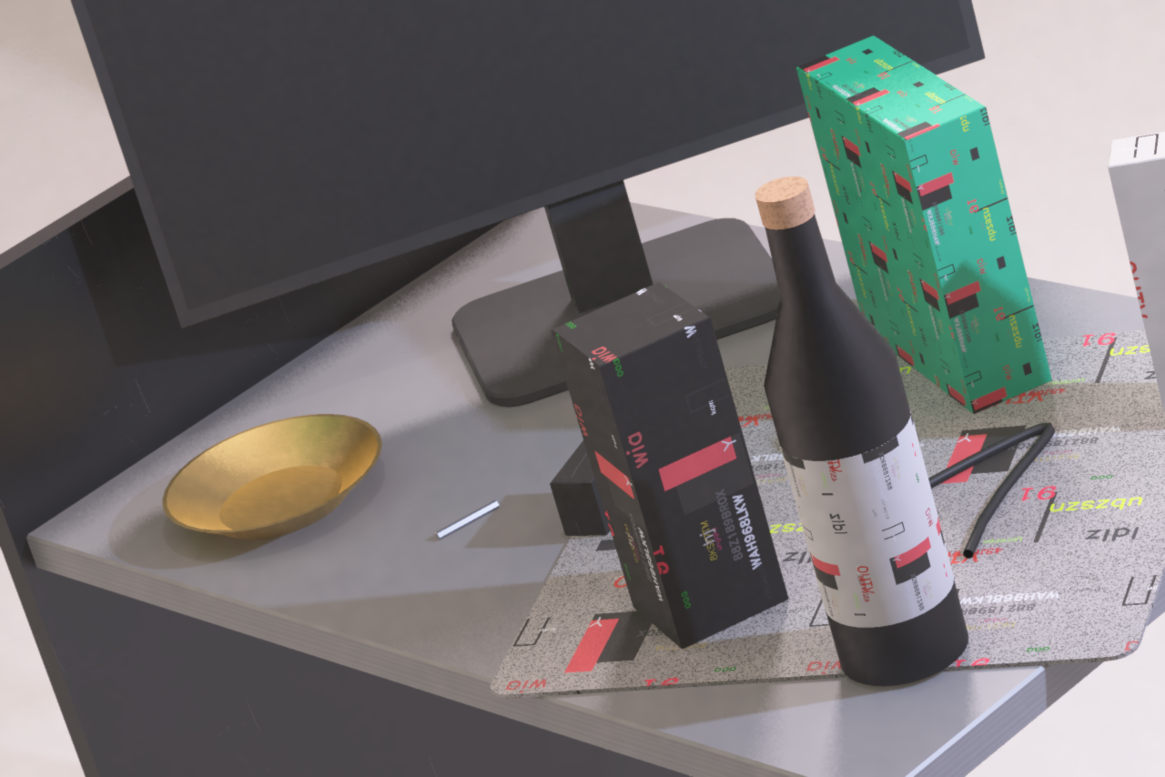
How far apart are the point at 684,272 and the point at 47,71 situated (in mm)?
2797

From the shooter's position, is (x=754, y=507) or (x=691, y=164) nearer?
(x=754, y=507)

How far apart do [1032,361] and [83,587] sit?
27.10 inches

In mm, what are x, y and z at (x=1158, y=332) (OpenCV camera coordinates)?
(347, -34, 2667)

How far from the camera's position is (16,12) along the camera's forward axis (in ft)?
19.549

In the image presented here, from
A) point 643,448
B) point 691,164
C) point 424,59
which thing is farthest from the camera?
point 691,164

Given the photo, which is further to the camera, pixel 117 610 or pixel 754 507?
pixel 117 610

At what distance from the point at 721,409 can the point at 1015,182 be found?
2.146 meters

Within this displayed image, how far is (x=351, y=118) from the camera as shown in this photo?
9.650 feet

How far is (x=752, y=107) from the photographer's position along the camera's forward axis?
9.841ft

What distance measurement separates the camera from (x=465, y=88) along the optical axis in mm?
2950

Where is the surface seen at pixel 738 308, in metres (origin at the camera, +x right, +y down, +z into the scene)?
(0.105, -0.054, 2.985)

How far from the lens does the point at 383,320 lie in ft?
10.304

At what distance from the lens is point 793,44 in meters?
2.987

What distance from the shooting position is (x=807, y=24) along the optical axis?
2984 millimetres

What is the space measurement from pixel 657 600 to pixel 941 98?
14.59 inches

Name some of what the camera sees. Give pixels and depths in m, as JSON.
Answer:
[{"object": "monitor", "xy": [465, 141], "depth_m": 2.965}]

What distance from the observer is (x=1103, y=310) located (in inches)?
112.81
